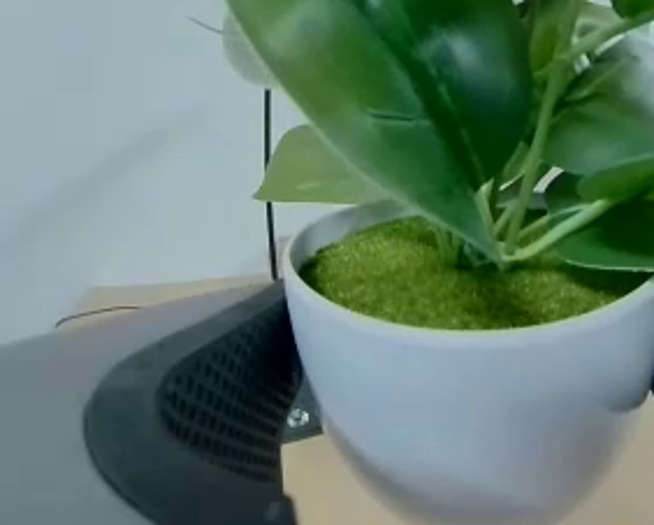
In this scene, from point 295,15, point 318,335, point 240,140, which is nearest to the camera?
point 295,15

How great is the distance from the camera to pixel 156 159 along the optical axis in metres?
0.753

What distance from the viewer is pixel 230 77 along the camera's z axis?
2.395 ft

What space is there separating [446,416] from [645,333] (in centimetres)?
3.7

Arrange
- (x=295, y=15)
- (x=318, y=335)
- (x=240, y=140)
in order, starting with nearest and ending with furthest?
(x=295, y=15)
(x=318, y=335)
(x=240, y=140)

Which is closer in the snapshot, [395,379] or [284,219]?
[395,379]

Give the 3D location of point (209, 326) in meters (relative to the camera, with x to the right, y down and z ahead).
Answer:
(-0.022, 0.012, 0.072)

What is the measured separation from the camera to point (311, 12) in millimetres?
45

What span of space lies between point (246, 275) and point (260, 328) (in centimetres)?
79.6

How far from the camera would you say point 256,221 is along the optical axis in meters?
0.833

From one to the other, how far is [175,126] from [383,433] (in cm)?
81.0

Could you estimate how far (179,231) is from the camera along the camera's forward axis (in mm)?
805

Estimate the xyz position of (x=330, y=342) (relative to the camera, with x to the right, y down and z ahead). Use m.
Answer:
(0.000, 0.014, 0.065)

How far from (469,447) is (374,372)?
0.021 metres

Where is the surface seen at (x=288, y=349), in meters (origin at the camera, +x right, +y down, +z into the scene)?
(-0.009, 0.020, 0.091)

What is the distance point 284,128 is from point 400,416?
79.6 centimetres

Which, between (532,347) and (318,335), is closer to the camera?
(532,347)

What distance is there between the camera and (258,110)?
2.503 ft

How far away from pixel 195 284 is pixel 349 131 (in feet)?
2.669

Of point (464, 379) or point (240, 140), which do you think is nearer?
point (464, 379)

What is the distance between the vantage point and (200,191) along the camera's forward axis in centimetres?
79.1

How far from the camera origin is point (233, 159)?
2.570 ft

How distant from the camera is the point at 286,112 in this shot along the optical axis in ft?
2.538
